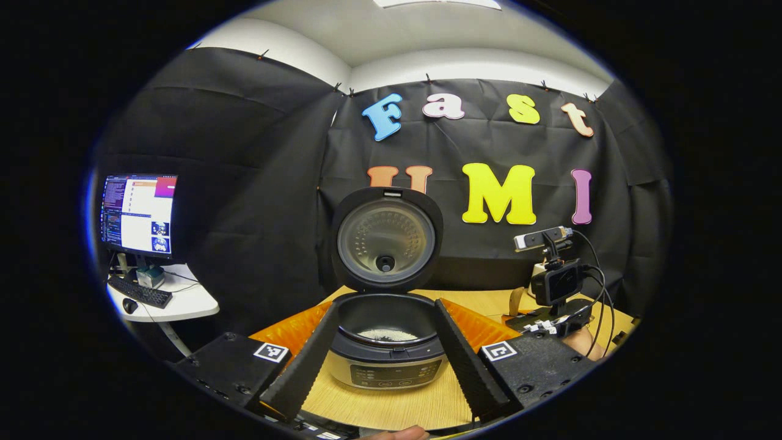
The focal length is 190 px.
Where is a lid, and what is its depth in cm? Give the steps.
Location: (386, 239)
Edges: (333, 238), (441, 240)
Size in the image = sqrt((441 - 333)^2 + (240 - 238)^2) = 108 px
Actual size: about 22.3 cm
Depth = focal length * actual size / size in the image = 190 * 22.3 / 108 = 39.2 cm
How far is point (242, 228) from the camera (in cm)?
70.7
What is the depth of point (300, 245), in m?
0.963
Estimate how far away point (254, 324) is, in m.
0.704
